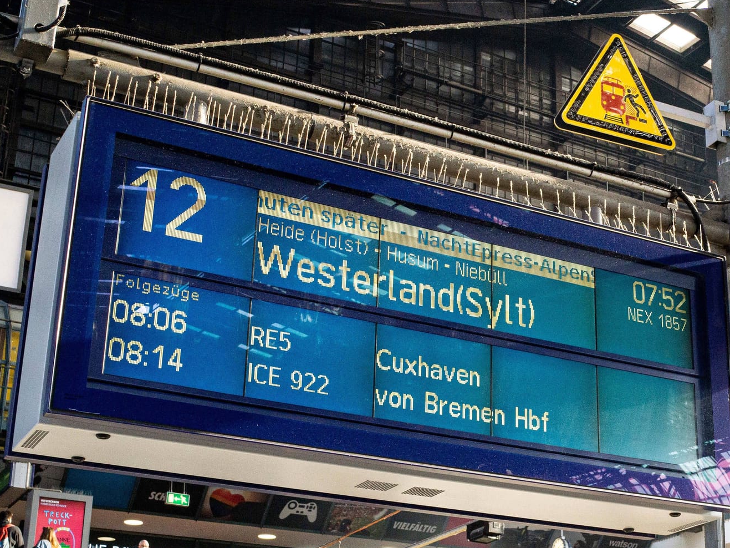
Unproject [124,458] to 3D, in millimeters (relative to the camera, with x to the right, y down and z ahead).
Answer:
(-1129, 868, 5188)

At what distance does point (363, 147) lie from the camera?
661 centimetres

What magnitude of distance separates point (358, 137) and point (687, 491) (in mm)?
2788

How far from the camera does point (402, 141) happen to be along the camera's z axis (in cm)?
668

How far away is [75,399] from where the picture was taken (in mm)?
4701

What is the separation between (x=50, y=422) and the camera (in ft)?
15.4

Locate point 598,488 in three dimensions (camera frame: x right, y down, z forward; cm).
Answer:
(124, 114, 578)

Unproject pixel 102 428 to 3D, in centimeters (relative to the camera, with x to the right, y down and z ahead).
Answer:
(-113, 66, 475)

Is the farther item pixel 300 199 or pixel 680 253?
pixel 680 253

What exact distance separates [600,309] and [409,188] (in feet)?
4.43

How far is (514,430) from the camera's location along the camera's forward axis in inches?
225

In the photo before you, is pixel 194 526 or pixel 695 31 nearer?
pixel 194 526

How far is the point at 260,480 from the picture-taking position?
18.2ft

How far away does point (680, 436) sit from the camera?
6233 millimetres

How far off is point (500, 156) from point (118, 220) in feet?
53.6

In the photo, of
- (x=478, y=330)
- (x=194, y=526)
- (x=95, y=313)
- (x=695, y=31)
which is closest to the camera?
(x=95, y=313)

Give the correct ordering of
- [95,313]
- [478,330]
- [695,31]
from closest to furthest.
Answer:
[95,313] → [478,330] → [695,31]

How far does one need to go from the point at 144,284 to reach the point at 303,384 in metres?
0.88

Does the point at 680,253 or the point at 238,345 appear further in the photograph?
the point at 680,253

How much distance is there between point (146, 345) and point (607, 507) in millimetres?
2731

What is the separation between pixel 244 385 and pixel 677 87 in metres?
20.6

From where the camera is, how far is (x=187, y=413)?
4.91 m

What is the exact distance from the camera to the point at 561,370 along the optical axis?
5974 mm
